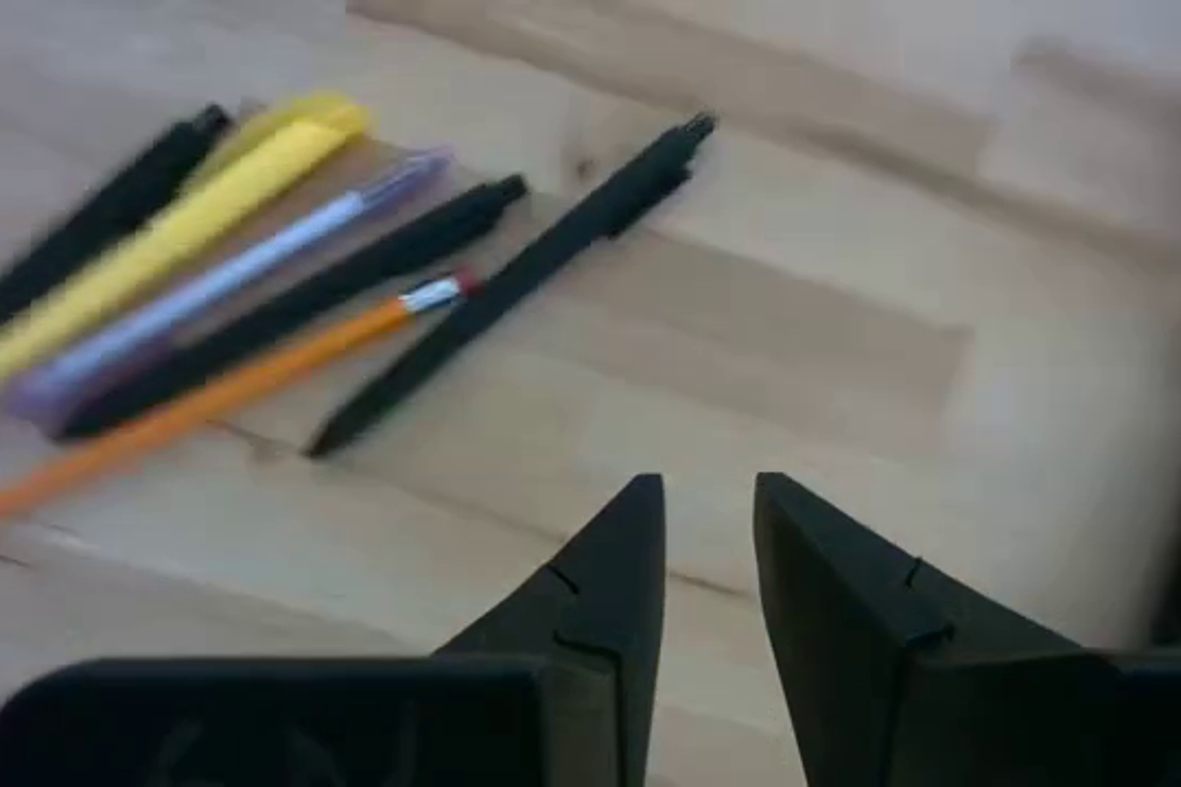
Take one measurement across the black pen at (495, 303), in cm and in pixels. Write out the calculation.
Actual size ≈ 14.7 cm
Endpoints: (309, 456), (714, 125)
Size in the image = √((714 − 309)² + (456 − 125)²) = 523 px
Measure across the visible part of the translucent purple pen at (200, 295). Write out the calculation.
Actual size ≈ 13.3 cm
Endpoints: (17, 415), (421, 153)
Size in the image = √((421 − 17)² + (415 − 153)²) = 482 px
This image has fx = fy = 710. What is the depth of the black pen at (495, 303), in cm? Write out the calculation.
Distance from the camera = focal length × actual size ÷ size in the image = 710 × 14.7 ÷ 523 = 20.0 cm
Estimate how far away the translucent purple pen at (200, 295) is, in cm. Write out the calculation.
Distance from the camera = focal length × actual size ÷ size in the image = 710 × 13.3 ÷ 482 = 19.6 cm
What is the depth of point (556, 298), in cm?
20.3
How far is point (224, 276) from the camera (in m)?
0.191
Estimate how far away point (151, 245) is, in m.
0.188
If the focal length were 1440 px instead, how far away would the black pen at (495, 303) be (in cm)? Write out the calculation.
Distance from the camera = focal length × actual size ÷ size in the image = 1440 × 14.7 ÷ 523 = 40.5 cm
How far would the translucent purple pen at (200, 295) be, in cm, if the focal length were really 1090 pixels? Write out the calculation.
Distance from the camera = focal length × actual size ÷ size in the image = 1090 × 13.3 ÷ 482 = 30.1 cm
